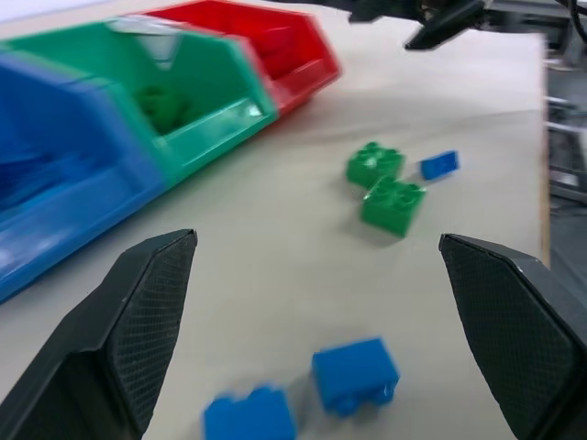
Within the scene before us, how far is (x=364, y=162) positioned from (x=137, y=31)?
0.743ft

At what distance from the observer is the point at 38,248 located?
6.67 inches

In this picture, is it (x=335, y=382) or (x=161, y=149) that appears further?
(x=161, y=149)

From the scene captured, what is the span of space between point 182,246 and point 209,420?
7.5 centimetres

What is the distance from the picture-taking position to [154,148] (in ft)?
0.705

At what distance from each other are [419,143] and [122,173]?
0.241m

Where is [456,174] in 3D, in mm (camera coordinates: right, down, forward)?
(129, -37, 284)

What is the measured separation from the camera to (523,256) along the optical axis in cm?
7.7

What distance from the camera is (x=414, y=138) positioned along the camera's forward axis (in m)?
0.323

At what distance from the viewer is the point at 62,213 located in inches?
7.06

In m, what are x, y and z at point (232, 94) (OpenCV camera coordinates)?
(-0.049, -0.103, 0.295)

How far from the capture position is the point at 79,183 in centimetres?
18.8

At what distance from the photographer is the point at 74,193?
18.4 centimetres

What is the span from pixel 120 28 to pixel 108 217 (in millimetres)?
206

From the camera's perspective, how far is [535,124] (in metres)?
0.350

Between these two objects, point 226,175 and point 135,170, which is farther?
point 226,175

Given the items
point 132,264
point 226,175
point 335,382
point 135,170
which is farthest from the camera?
point 226,175

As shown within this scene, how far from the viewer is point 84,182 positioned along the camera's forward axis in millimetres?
189

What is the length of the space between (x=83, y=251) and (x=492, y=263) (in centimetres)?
21.6

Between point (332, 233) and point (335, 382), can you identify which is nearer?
point (335, 382)

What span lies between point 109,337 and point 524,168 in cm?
32.4

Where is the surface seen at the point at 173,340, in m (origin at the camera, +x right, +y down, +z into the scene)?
(-0.028, 0.028, 0.084)

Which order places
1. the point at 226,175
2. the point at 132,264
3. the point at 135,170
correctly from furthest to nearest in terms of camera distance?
the point at 226,175
the point at 135,170
the point at 132,264
